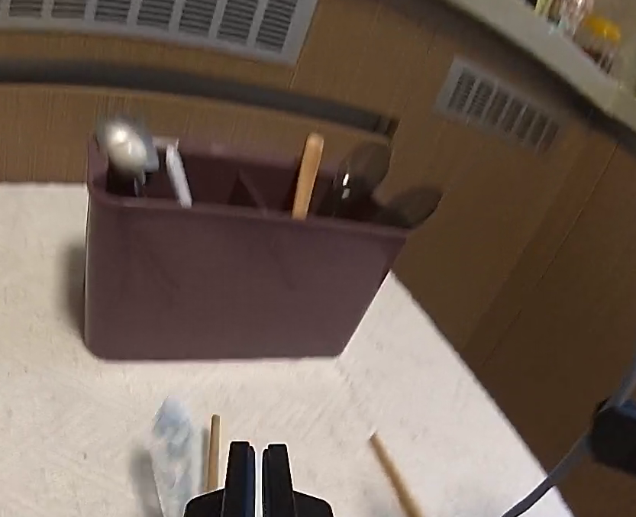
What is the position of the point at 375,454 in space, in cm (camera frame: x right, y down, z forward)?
(3.6, 11.4, 26.0)

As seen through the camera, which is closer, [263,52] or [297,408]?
[297,408]

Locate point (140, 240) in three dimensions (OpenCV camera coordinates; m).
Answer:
(-0.082, -0.010, 0.209)

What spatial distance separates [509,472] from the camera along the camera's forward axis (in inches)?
11.31

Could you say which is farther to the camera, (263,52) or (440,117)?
(440,117)

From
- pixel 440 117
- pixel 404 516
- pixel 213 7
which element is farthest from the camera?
pixel 440 117

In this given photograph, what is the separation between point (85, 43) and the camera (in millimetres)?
338

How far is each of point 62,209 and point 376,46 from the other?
35.2cm

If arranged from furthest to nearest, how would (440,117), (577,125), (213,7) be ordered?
(577,125), (440,117), (213,7)

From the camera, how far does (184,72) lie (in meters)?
0.40

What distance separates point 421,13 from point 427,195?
304 millimetres

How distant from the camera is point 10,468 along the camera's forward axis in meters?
0.17

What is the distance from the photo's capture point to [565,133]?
0.68 metres

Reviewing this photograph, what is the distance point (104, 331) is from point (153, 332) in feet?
0.09

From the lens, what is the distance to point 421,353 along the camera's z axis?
1.203ft

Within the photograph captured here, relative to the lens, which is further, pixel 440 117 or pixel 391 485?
pixel 440 117

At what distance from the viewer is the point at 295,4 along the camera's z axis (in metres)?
0.40

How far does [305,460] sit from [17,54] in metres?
0.39

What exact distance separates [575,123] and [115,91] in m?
0.68

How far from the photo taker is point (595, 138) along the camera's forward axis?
2.292ft

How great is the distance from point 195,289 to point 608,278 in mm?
712

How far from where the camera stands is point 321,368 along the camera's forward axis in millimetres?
308

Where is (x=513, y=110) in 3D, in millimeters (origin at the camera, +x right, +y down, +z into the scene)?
(279, -216, 605)
